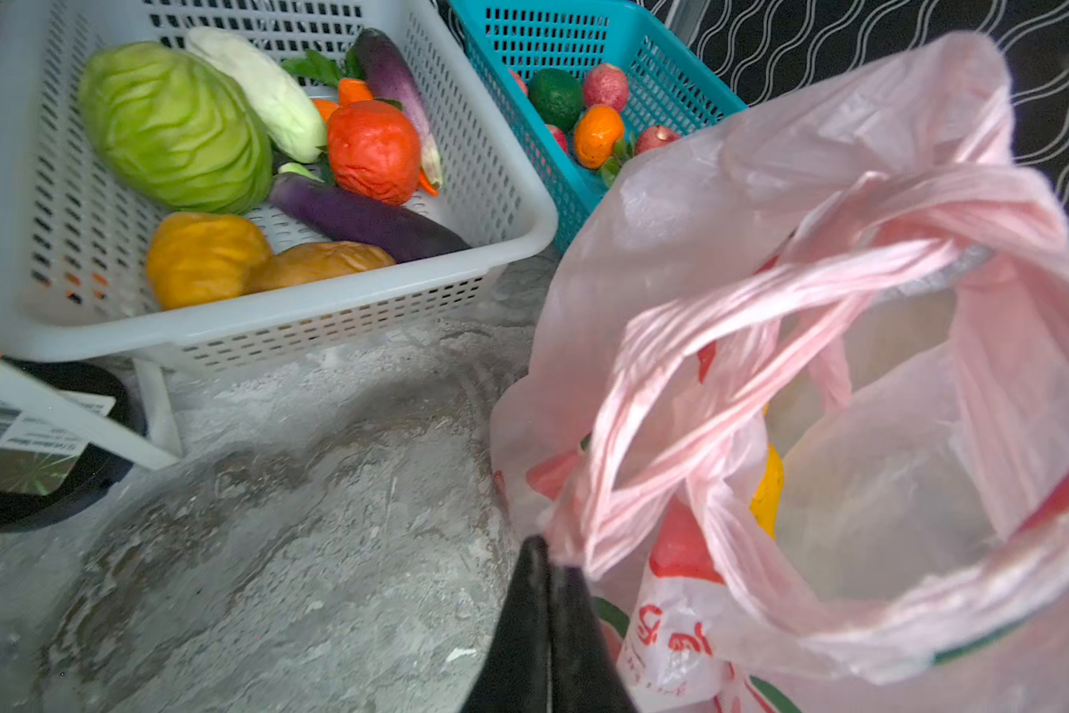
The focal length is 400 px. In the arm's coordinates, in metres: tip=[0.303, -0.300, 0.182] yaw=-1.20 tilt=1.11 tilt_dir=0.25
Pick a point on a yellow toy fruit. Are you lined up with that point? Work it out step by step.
Yellow toy fruit: at (203, 256)
Going straight down, the gripper lands at: (549, 564)
Gap right in the picture: about -0.178 m
Gap up in the picture: about 0.157 m
Picture right, in the arm's axes = (cos(yaw), sin(yaw)) = (cos(-1.20), sin(-1.20)) = (0.362, -0.932)
Picture up, in the arm's axes = (-sin(yaw), cos(yaw)) = (0.932, 0.362)
Move = gap right * picture right + gap up * picture up = -0.178 * (0.362, -0.932) + 0.157 * (0.932, 0.362) = (0.082, 0.223) m
New position = tip + move = (0.303, -0.300) + (0.082, 0.223) = (0.385, -0.077) m
Distance to move = sqrt(0.082^2 + 0.223^2) = 0.238 m
Lined up (within 0.02 m)? 0.238 >= 0.02, so no
